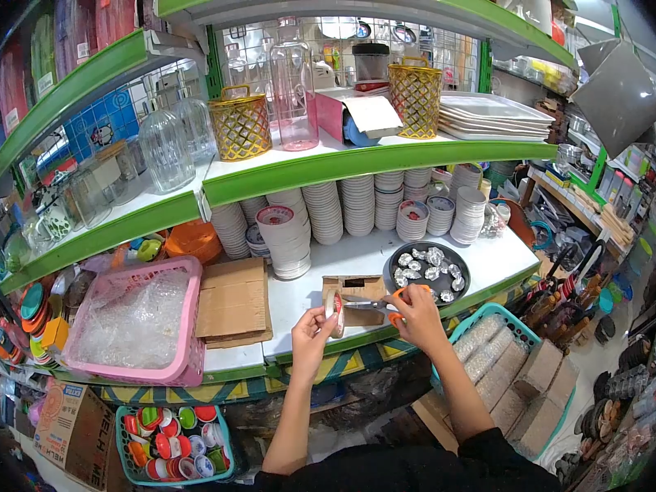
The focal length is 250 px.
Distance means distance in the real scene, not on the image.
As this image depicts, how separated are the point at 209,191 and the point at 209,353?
383 mm

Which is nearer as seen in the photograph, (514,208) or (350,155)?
(350,155)

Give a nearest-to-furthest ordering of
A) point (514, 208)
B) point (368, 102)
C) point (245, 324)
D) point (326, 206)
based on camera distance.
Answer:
point (368, 102) → point (245, 324) → point (326, 206) → point (514, 208)

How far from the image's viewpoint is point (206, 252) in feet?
2.083

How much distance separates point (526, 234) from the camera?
3.340 ft

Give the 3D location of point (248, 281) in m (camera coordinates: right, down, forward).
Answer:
(-0.185, 0.083, 0.561)

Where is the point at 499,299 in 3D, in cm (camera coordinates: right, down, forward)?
(57.2, 18.0, 68.6)

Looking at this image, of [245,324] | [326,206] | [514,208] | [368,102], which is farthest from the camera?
[514,208]

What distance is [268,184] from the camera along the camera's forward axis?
0.362 meters

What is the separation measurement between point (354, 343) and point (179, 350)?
1.160 ft

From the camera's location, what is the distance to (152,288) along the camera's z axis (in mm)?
440

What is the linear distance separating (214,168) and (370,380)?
81.2 cm

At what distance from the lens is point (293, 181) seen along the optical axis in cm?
36.9

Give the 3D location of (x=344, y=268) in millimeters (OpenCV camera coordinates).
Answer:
(44, 61, 667)

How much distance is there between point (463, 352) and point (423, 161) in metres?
0.486

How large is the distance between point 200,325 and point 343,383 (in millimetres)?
544

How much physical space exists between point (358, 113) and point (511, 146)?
36.1cm

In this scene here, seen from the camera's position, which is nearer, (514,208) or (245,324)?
(245,324)

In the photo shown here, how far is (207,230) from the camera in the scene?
0.738 m

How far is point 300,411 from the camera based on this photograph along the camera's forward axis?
339mm

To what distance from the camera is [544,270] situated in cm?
78.4

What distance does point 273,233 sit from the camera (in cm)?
57.9
